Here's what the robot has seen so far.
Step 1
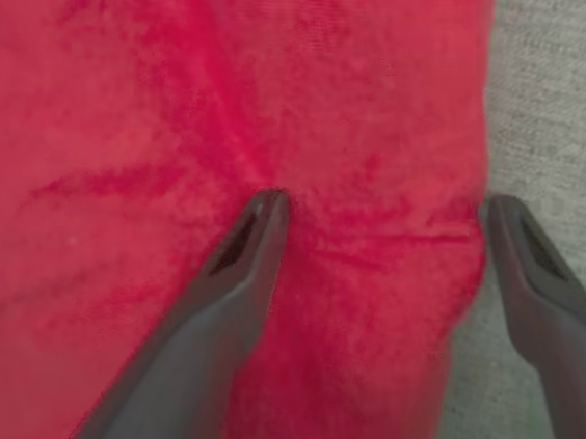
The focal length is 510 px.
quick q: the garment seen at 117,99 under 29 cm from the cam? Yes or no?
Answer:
Yes
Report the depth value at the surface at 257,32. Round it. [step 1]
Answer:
10 cm
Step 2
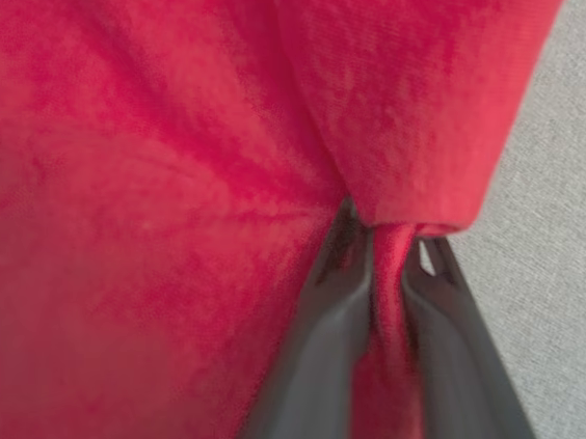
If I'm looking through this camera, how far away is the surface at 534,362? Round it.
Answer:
22 cm
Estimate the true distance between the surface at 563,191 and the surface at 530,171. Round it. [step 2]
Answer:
2 cm
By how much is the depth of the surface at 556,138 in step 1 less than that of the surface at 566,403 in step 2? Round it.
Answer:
13 cm
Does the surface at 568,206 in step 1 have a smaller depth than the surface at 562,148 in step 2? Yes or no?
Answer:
Yes
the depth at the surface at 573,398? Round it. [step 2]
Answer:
23 cm
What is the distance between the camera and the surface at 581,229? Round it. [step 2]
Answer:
23 cm
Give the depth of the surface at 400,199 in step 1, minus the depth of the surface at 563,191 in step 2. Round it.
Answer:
-13 cm
